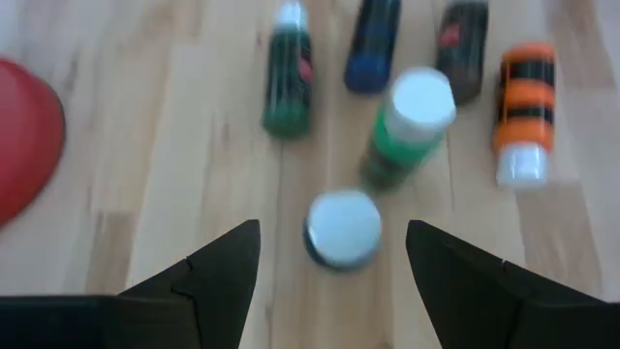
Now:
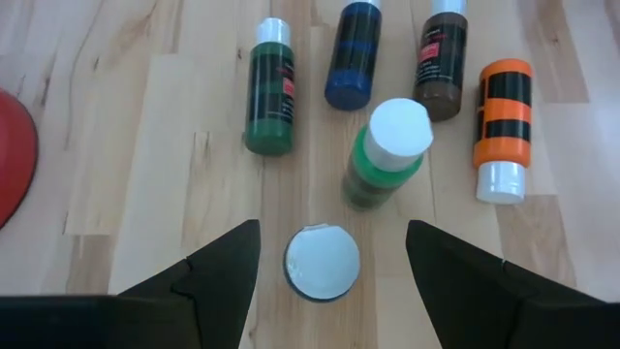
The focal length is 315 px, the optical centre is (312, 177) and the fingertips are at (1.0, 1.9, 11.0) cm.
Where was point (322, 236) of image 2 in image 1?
[344, 202]
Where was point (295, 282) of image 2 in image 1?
[317, 245]
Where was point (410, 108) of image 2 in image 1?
[432, 79]
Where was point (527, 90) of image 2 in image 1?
[550, 73]
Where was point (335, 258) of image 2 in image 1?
[358, 223]
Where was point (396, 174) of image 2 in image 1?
[417, 150]
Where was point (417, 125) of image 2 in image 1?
[440, 95]
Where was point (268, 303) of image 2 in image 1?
[285, 283]
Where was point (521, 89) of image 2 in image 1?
[544, 72]
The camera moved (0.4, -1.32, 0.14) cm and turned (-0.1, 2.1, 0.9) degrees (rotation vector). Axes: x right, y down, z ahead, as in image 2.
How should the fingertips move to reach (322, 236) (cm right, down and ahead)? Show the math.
Match in image 1: (344, 202)
Lens distortion: small
Corrected for the turn = (344, 202) rotated by (0.1, -2.1, -0.9) degrees = (333, 201)
Shift in y = 201 - 236 = -35 px
Pixels from centre = 201 - 177 = 24 px
Depth = (focal length * move down - pixels from centre * move ahead) / shift = (315 * (-1.32) - 24 * 0.14) / (-35) = (-415.8 - 3.36) / (-35) = -419.16 / (-35) = 12.0 cm
Right of the camera = (x - centre x) * depth / focal length = (322 - 312) * 12.0 / 315 = 0.4 cm
Down from the camera = (y - centre y) * depth / focal length = (236 - 177) * 12.0 / 315 = 2.2 cm
Offset = (right, down, depth) - fingertips = (0.4, 2.2, 12.0) - (1.0, 1.9, 11.0) = (-0.6, 0.3, 1.0) cm
Between the fingers? maybe
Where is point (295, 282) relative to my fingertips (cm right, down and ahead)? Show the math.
Match in image 1: (317, 245)
Lens distortion: small
Corrected for the turn = (317, 245) rotated by (0.1, -2.1, -0.9) degrees = (307, 244)
Shift in y = 244 - 282 = -38 px
Pixels from centre = 244 - 177 = 67 px
Depth = (focal length * move down - pixels from centre * move ahead) / shift = (315 * (-1.32) - 67 * 0.14) / (-38) = (-415.8 - 9.38) / (-38) = -425.18 / (-38) = 11.2 cm
Right of the camera = (x - centre x) * depth / focal length = (295 - 312) * 11.2 / 315 = -0.6 cm
Down from the camera = (y - centre y) * depth / focal length = (282 - 177) * 11.2 / 315 = 3.7 cm
Offset = (right, down, depth) - fingertips = (-0.6, 3.7, 11.2) - (1.0, 1.9, 11.0) = (-1.6, 1.8, 0.2) cm
Between the fingers? no
